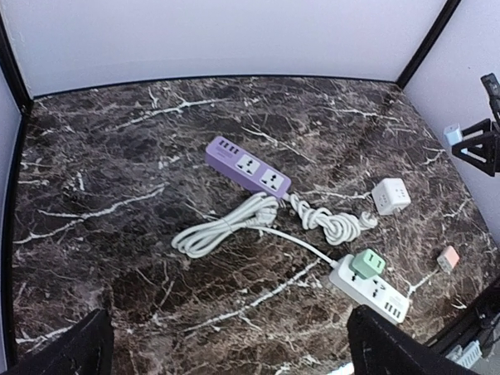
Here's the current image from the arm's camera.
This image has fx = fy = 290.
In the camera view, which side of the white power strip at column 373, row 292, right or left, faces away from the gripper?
right
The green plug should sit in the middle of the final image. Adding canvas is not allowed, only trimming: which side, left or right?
left
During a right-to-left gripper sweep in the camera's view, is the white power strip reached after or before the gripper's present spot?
before
